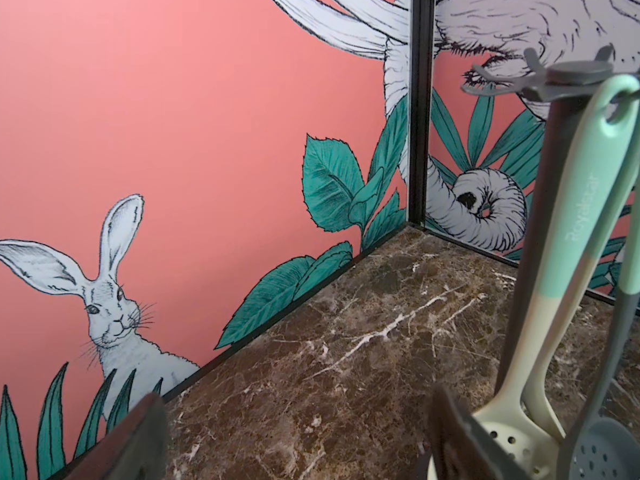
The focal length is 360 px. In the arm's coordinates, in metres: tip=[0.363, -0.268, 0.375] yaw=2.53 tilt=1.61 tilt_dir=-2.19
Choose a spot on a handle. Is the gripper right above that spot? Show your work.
Handle: at (602, 136)
Where the gripper would land: below the image
Error right in the image ≈ 0.137 m
Error up in the image ≈ 0.085 m
Image right, in the arm's axes = (cos(yaw), sin(yaw)) = (cos(2.53), sin(2.53)) = (-0.819, 0.574)
Image up, in the arm's axes = (-sin(yaw), cos(yaw)) = (-0.574, -0.819)
Move = error right × image right + error up × image up = 0.137 × (-0.819, 0.574) + 0.085 × (-0.574, -0.819) = (-0.161, 0.009) m
Target = tip + move = (0.363, -0.268) + (-0.161, 0.009) = (0.202, -0.259) m
Distance to move = √((-0.161)² + 0.009²) = 0.161 m
Lined up (within 0.02 m)? 0.161 ≥ 0.02, so no
